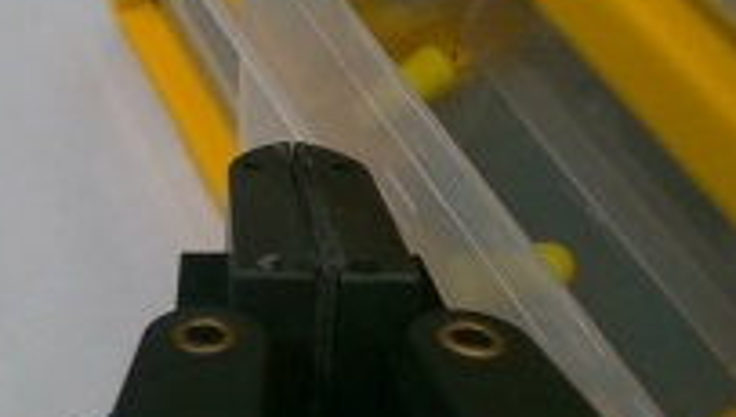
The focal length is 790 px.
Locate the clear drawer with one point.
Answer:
(353, 56)

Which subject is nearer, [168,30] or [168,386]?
[168,386]

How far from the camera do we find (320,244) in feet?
0.291

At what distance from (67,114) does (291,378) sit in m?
0.266

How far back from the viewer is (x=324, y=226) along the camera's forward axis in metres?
0.092

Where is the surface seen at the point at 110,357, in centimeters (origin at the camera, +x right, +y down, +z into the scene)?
(-9.3, 5.5, 27.9)

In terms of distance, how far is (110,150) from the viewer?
12.32 inches

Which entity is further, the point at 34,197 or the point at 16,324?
the point at 34,197

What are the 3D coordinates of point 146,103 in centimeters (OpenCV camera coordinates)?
(-9.4, -4.5, 32.5)

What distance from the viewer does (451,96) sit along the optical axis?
8.49 inches

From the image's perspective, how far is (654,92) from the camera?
0.331 ft

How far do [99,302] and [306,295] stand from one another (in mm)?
225

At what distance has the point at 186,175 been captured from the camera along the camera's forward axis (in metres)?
0.314

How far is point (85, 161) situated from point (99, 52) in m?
0.055

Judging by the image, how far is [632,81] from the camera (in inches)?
4.05

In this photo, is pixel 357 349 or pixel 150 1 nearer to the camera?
pixel 357 349

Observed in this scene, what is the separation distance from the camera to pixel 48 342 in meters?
0.277

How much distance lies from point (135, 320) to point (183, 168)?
66mm
